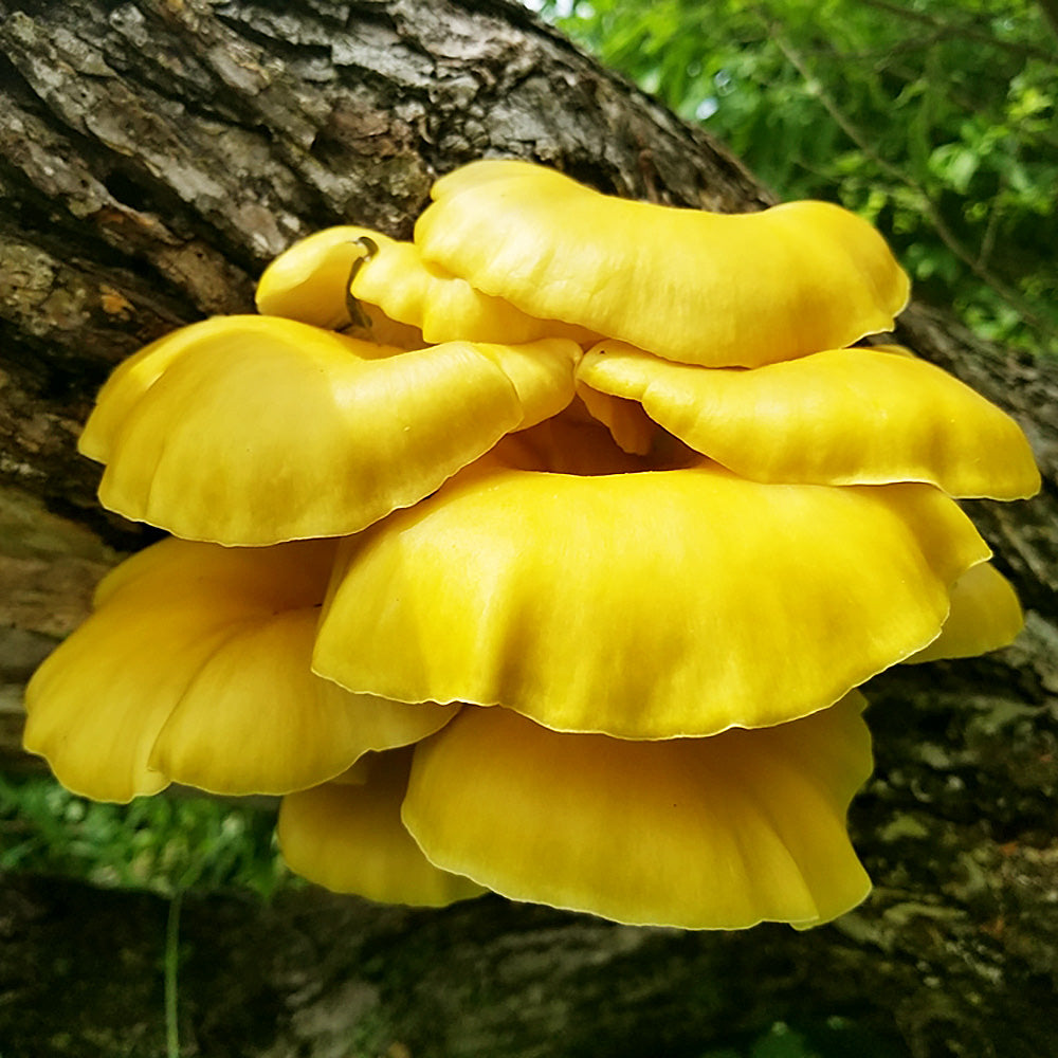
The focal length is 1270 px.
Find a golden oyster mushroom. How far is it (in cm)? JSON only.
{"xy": [641, 597], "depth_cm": 15.6}
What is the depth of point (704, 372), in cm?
17.5
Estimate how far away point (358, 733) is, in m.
0.18
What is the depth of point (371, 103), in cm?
22.5
